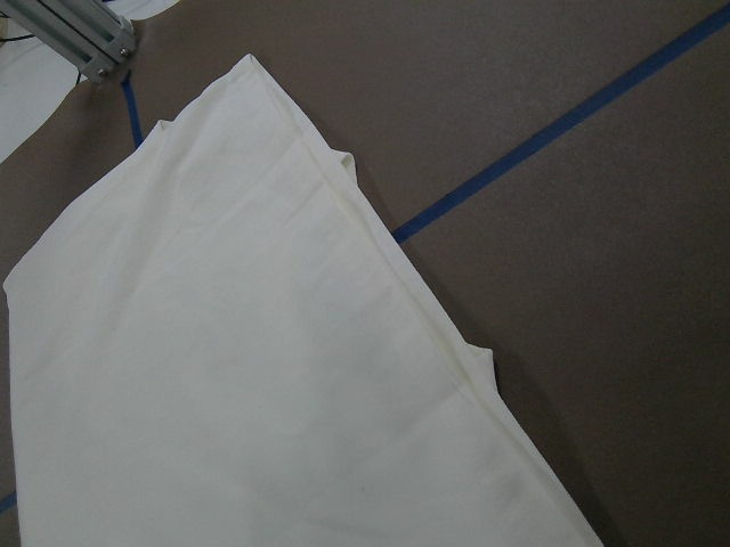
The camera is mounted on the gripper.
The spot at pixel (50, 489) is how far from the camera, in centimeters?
37.0 centimeters, roughly.
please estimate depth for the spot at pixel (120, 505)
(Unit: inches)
Around 13.3 inches.
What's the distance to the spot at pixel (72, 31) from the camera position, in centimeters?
Maybe 50.9 centimeters.
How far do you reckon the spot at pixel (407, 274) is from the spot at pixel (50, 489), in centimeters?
Around 29.8 centimeters, point to point.
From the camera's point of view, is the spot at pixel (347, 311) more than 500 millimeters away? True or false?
false
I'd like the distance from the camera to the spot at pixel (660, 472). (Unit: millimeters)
Roughly 211 millimeters from the viewpoint.
